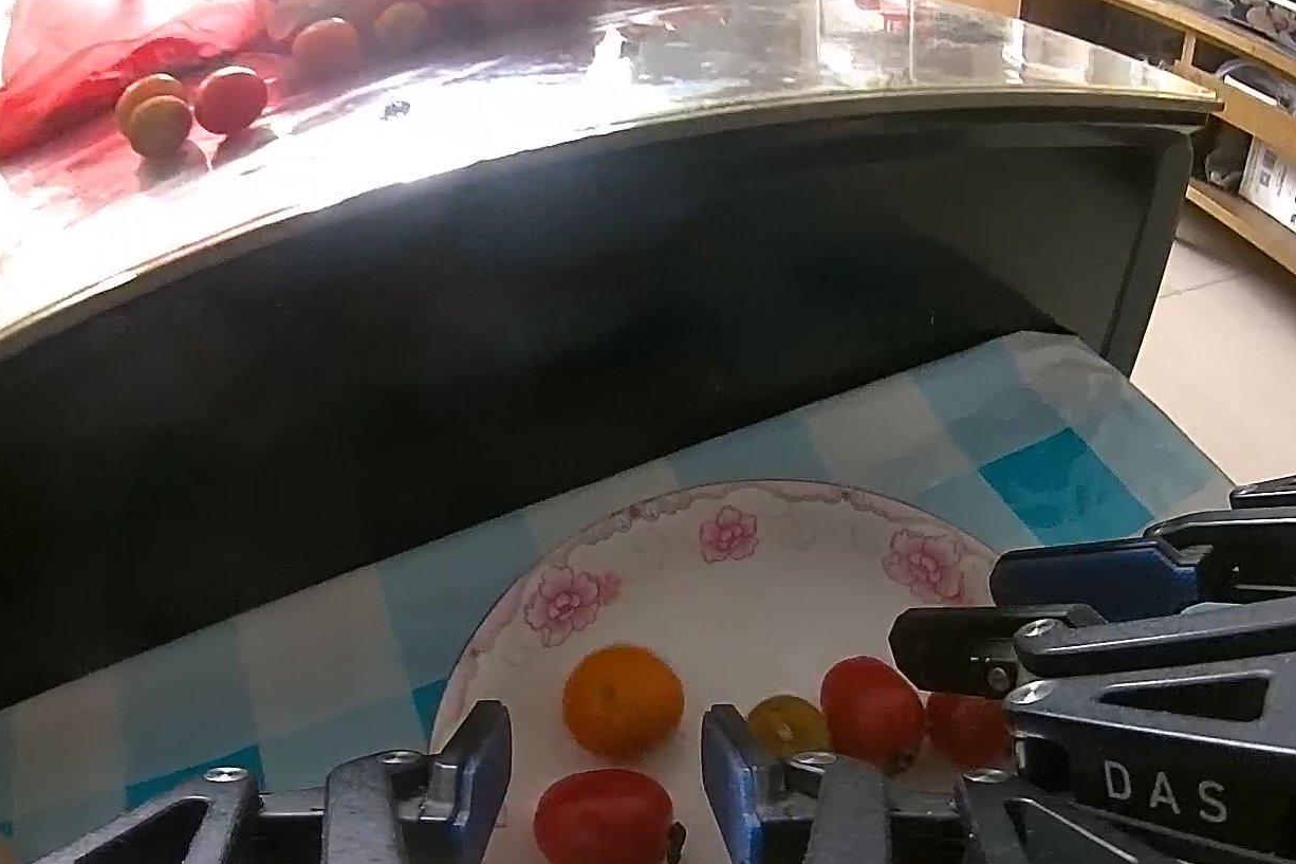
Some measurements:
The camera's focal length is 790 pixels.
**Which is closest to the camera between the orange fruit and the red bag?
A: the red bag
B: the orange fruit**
B

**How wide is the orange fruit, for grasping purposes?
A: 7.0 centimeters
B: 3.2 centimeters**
B

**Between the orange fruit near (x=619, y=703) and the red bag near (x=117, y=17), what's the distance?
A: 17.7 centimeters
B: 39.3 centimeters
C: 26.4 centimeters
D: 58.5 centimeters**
D

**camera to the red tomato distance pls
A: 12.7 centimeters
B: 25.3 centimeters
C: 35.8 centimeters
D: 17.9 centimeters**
D

